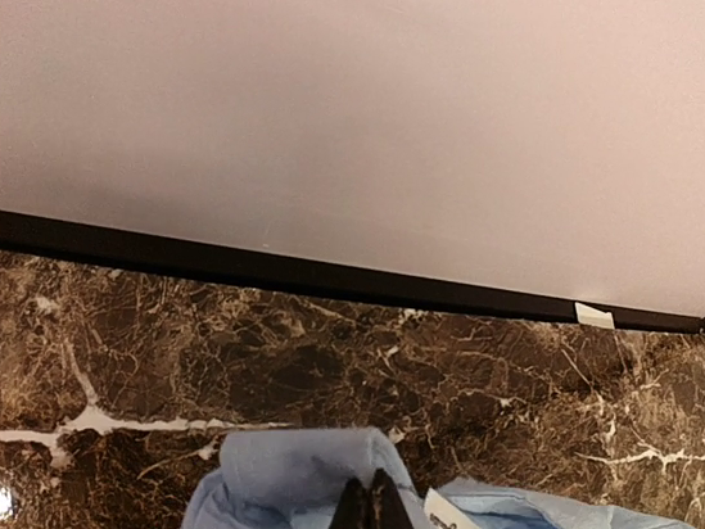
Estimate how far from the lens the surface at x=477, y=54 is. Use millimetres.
Close to 172mm.

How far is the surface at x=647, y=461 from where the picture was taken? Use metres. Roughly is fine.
The depth is 0.32m.

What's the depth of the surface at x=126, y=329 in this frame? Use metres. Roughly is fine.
0.21m from the camera.

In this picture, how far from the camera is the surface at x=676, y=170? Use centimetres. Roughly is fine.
It's about 24cm away.

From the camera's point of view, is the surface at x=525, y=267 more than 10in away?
Yep

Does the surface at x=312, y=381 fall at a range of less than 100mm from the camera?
Nope

